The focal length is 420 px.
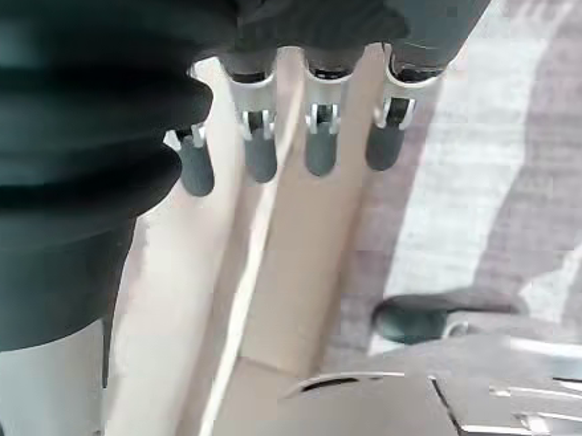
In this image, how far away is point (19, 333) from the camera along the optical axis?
0.063 metres

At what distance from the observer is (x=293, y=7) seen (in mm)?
80

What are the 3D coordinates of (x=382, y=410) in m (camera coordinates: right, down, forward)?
(0.022, 0.045, 0.096)

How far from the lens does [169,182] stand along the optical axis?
7.0 cm

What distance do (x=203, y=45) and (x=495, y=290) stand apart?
54.8 cm

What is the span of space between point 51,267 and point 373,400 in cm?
7.9

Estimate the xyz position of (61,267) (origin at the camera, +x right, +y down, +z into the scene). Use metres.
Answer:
(-0.035, 0.007, 0.062)

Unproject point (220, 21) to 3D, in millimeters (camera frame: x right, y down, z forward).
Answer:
(-10, -28, 62)

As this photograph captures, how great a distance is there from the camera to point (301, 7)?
8.1 cm

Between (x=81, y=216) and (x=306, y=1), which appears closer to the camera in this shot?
(x=81, y=216)

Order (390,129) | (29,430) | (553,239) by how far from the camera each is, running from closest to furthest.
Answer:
1. (29,430)
2. (390,129)
3. (553,239)

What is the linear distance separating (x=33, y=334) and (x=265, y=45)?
74 mm

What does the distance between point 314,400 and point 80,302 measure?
68 mm

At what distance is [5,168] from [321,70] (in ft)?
0.308

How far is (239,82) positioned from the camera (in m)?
0.134

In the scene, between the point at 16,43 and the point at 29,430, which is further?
the point at 29,430

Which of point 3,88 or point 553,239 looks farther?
point 553,239

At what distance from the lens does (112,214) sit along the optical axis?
0.060m

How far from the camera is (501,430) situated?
0.094m

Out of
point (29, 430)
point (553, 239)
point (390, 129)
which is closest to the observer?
point (29, 430)

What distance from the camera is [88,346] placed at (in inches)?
2.89

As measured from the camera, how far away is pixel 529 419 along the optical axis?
0.372ft

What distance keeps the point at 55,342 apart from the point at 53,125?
3.7 centimetres
